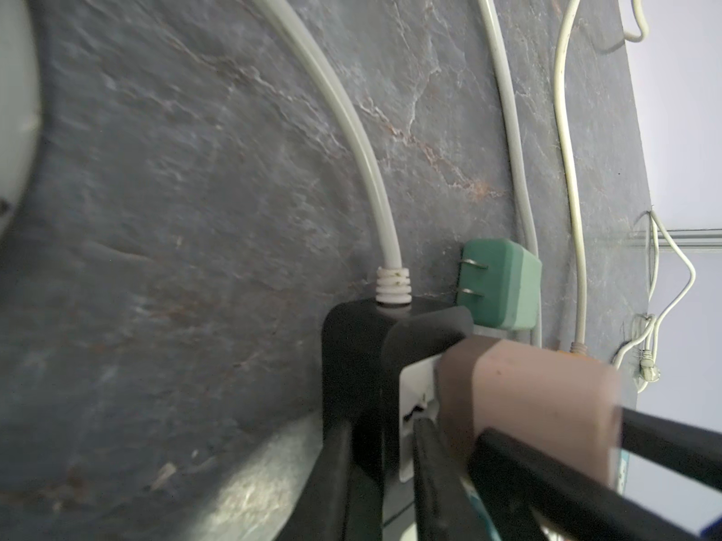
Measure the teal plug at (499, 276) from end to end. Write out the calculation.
Real span ≈ 4.0 cm
Edge pixels: (494, 327), (504, 239)
Span in pixels = √((504 - 494)² + (327 - 239)²) = 89 px
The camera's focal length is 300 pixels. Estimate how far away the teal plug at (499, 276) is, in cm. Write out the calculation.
Depth = focal length × real span / span in pixels = 300 × 4.0 / 89 = 13.5 cm
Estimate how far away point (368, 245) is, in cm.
12.1
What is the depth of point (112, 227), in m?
0.070
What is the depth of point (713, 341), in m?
0.617
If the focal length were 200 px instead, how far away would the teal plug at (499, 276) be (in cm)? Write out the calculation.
Depth = focal length × real span / span in pixels = 200 × 4.0 / 89 = 9.0 cm
